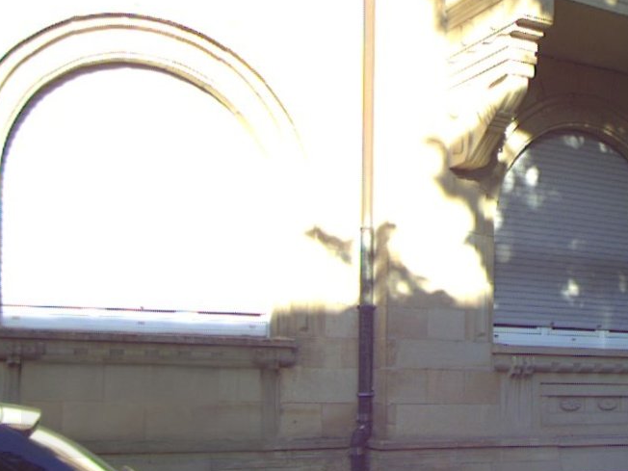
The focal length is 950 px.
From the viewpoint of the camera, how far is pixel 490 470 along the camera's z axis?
7.92 meters

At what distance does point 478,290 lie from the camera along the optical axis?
816 cm

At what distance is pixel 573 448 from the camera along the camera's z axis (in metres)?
8.30

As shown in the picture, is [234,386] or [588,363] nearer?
[234,386]

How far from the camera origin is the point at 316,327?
7.83 metres

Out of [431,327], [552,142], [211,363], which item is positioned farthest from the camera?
[552,142]

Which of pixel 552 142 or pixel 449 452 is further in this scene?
pixel 552 142

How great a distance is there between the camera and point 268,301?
25.8ft

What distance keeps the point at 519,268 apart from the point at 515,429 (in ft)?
4.78

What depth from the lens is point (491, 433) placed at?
7979mm

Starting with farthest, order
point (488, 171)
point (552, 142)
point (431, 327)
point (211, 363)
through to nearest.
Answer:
point (552, 142), point (488, 171), point (431, 327), point (211, 363)

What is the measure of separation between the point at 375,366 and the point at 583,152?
10.2 feet

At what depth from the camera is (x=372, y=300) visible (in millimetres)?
7875

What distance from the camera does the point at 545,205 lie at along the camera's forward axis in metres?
8.88

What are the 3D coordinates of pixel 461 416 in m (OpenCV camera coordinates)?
(1.26, 1.48, 7.89)

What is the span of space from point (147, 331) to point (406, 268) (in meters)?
2.16

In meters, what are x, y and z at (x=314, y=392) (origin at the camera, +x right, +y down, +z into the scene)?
(0.01, 1.24, 7.75)

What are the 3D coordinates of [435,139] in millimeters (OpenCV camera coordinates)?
(1049, -785, 8150)

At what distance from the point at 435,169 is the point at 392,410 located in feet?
6.53

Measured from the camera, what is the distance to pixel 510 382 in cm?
815

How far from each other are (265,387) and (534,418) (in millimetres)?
2492

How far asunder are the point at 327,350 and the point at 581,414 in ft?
8.39

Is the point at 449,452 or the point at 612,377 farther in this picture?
the point at 612,377
